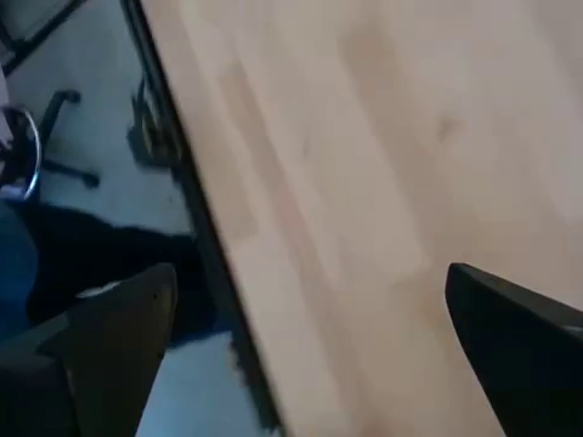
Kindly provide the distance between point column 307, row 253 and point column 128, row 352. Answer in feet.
1.0

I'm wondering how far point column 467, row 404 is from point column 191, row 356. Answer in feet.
4.2

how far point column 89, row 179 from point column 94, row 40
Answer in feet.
2.0

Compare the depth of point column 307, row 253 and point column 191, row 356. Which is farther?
point column 191, row 356

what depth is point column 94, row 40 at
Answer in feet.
5.6

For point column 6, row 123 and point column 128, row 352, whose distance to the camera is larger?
point column 6, row 123

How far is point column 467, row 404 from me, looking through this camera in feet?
1.0

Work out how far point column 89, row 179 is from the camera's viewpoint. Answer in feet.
5.5

